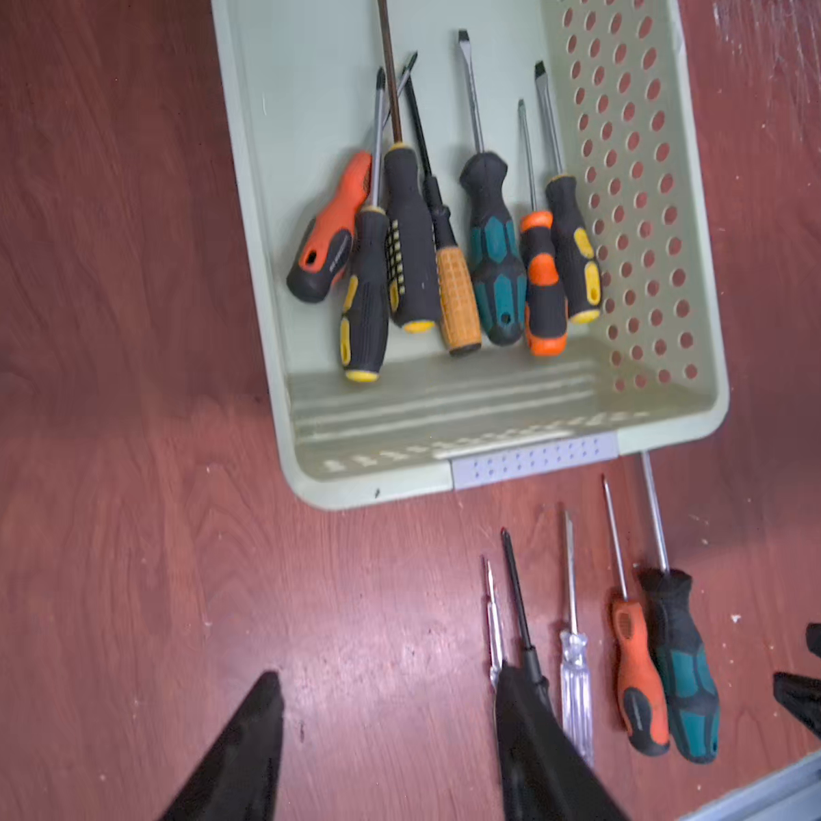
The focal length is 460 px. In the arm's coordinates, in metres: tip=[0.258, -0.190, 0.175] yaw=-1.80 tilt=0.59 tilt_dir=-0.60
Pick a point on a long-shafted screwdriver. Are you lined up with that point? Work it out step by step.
Long-shafted screwdriver: at (674, 637)
Where the gripper would land: (325, 536)
Offset right in the image: about 0.208 m
Offset up in the image: about -0.062 m
Image right, in the arm's axes = (cos(yaw), sin(yaw)) = (cos(-1.80), sin(-1.80)) = (-0.227, -0.974)
Image up, in the arm's axes = (-sin(yaw), cos(yaw)) = (0.974, -0.227)
Move = offset right * image right + offset up * image up = 0.208 * (-0.227, -0.974) + (-0.062) * (0.974, -0.227) = (-0.108, -0.189) m
Target = tip + move = (0.258, -0.190) + (-0.108, -0.189) = (0.150, -0.379) m
Distance to move = sqrt((-0.108)^2 + (-0.189)^2) = 0.218 m
Lined up (within 0.02 m)? 0.218 >= 0.02, so no
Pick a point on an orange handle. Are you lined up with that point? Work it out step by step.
Orange handle: at (643, 708)
Where the gripper would land: (325, 536)
Offset right in the image: about 0.187 m
Offset up in the image: about -0.100 m
Image right, in the arm's axes = (cos(yaw), sin(yaw)) = (cos(-1.80), sin(-1.80)) = (-0.227, -0.974)
Image up, in the arm's axes = (-sin(yaw), cos(yaw)) = (0.974, -0.227)
Move = offset right * image right + offset up * image up = 0.187 * (-0.227, -0.974) + (-0.100) * (0.974, -0.227) = (-0.140, -0.159) m
Target = tip + move = (0.258, -0.190) + (-0.140, -0.159) = (0.118, -0.349) m
Distance to move = sqrt((-0.140)^2 + (-0.159)^2) = 0.212 m
Lined up (within 0.02 m)? 0.212 >= 0.02, so no
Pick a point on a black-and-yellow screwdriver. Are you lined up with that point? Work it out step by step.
Black-and-yellow screwdriver: at (365, 323)
Where the gripper would land: (325, 536)
Offset right in the image: about 0.017 m
Offset up in the image: about 0.107 m
Image right, in the arm's axes = (cos(yaw), sin(yaw)) = (cos(-1.80), sin(-1.80)) = (-0.227, -0.974)
Image up, in the arm's axes = (-sin(yaw), cos(yaw)) = (0.974, -0.227)
Move = offset right * image right + offset up * image up = 0.017 * (-0.227, -0.974) + 0.107 * (0.974, -0.227) = (0.100, -0.041) m
Target = tip + move = (0.258, -0.190) + (0.100, -0.041) = (0.358, -0.231) m
Distance to move = sqrt(0.100^2 + (-0.041)^2) = 0.108 m
Lined up (within 0.02 m)? 0.108 >= 0.02, so no
